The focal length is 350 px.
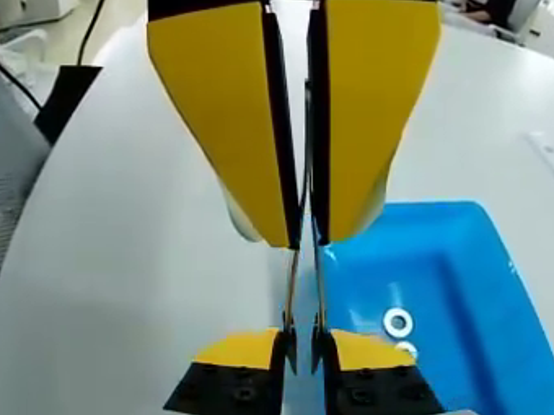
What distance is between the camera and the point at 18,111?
24.3 centimetres

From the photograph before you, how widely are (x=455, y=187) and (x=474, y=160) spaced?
65 mm

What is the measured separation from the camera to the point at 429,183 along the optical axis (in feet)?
0.968

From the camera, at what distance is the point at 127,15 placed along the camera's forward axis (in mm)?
2385

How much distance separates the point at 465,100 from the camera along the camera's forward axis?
1.366 feet

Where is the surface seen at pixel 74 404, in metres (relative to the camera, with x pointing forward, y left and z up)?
(0.149, 0.118, -0.115)

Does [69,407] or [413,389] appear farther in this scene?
[69,407]

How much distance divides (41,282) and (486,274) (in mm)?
300

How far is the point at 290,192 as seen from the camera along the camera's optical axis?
0.222 ft

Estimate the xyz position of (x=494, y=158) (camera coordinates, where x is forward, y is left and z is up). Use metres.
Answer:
(0.332, -0.245, 0.051)

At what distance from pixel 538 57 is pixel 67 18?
3.413 metres

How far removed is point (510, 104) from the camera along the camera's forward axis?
1.417ft

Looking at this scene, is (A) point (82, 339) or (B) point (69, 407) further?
(A) point (82, 339)

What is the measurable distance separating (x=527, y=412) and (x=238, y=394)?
186 millimetres

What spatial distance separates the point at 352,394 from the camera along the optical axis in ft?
0.228

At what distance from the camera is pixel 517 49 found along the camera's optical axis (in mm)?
677

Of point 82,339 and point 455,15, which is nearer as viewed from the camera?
point 82,339

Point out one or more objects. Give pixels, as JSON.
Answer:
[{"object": "tweezers", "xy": [292, 288]}]
